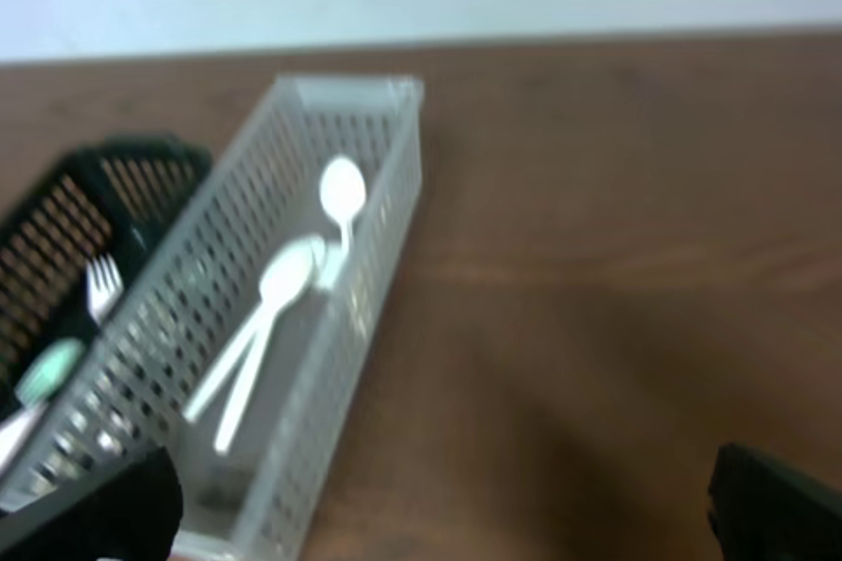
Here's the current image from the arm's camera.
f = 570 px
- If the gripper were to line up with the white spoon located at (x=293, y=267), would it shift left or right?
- left
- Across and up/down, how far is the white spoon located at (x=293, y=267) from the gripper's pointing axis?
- 10.9 centimeters left, 9.6 centimeters down
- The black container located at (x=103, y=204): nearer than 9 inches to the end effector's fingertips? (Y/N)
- N
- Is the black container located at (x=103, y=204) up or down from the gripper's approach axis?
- down
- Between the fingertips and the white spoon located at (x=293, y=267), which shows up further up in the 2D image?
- the white spoon located at (x=293, y=267)
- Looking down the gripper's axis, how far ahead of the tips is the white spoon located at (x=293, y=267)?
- 32.3 centimeters
